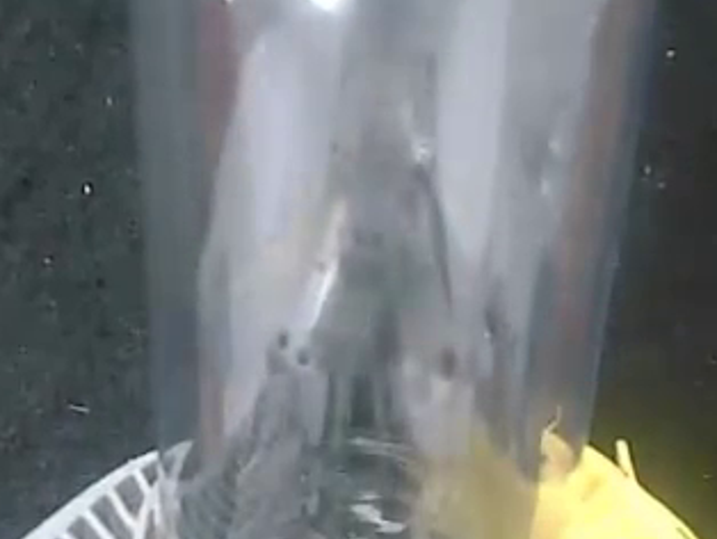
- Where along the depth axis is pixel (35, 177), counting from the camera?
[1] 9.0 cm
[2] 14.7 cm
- 2
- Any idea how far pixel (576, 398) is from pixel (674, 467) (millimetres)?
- 17 mm
